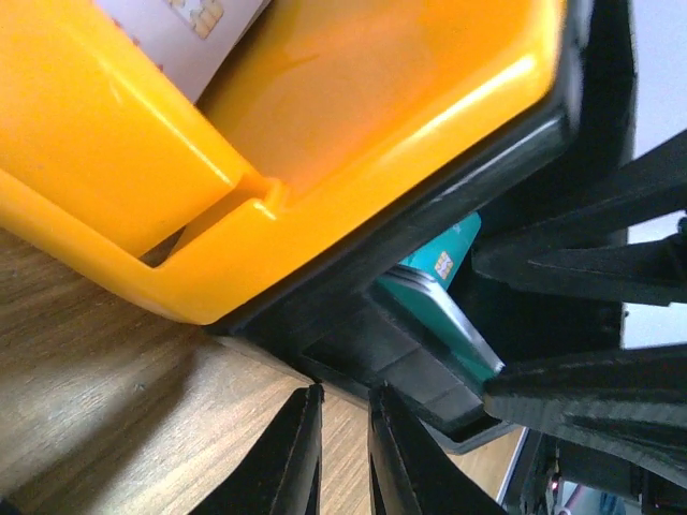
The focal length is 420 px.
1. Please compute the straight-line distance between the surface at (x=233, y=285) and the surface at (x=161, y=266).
Around 1.1 cm.
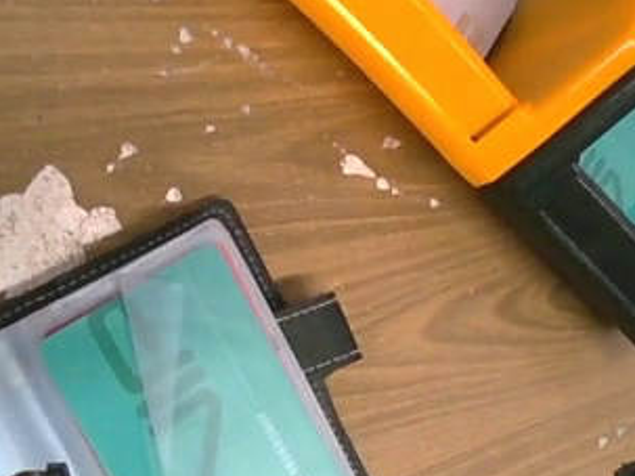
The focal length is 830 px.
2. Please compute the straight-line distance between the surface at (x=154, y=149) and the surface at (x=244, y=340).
Around 6.0 cm.
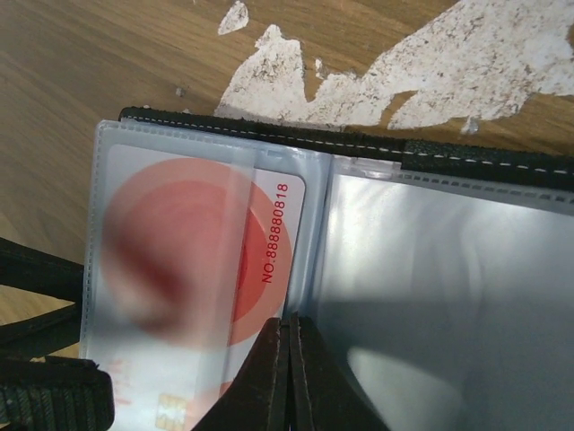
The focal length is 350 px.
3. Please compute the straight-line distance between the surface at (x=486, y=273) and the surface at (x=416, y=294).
Around 1.5 cm.
